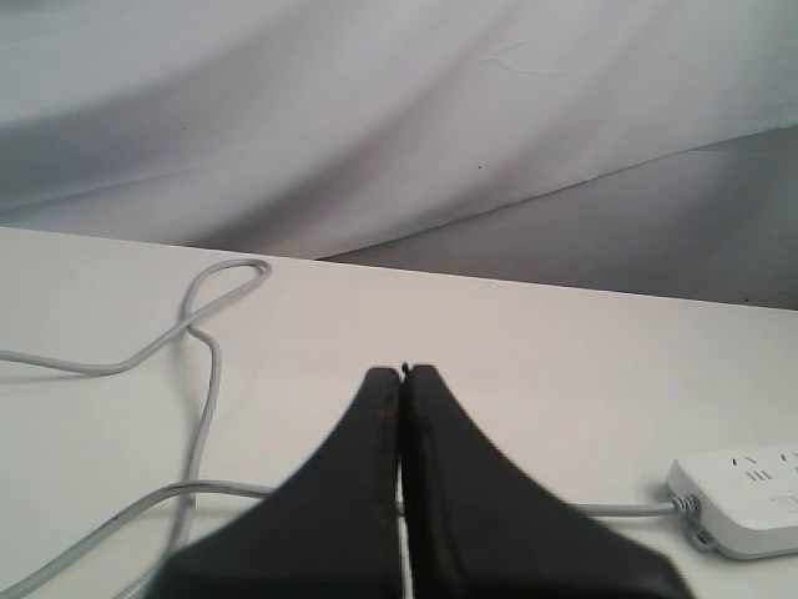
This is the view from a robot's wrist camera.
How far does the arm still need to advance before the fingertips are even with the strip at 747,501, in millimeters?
213 mm
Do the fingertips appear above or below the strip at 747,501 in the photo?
above
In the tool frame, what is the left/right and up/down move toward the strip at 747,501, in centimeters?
21.8 cm to the right, 19.9 cm down
